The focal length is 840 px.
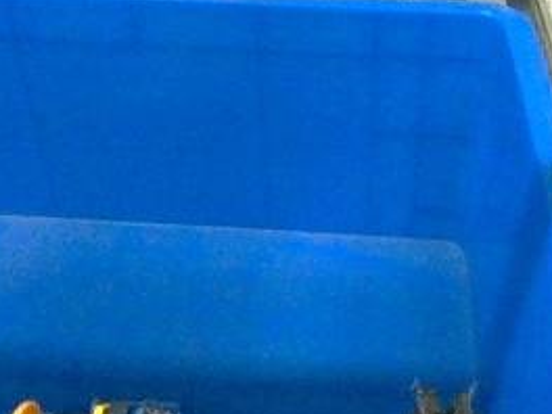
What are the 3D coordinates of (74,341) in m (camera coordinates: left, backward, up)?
(0.111, -0.477, -0.076)

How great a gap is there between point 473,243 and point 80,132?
242mm

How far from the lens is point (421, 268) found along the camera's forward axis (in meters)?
0.51

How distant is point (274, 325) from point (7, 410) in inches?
5.75

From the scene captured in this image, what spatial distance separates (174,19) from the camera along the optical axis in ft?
1.52

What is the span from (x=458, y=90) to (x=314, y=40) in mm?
84

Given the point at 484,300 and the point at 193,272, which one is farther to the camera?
the point at 193,272

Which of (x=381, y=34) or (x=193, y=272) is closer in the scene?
(x=381, y=34)

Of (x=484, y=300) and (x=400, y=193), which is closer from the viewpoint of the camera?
(x=484, y=300)

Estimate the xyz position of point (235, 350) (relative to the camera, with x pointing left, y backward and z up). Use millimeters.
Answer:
(22, -467, -80)

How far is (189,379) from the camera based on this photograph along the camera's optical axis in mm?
452

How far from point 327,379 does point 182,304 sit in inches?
3.95

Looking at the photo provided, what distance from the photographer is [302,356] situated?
0.46 metres

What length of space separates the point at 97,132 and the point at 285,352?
17.3 cm

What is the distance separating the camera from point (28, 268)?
52.4cm

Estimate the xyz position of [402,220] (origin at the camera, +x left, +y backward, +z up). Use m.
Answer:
(-0.079, -0.522, -0.009)

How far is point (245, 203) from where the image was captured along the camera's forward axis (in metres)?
0.53

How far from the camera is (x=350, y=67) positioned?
0.47 metres

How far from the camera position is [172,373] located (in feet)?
1.50

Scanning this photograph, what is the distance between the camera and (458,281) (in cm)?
49.9

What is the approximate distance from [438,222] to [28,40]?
259 mm
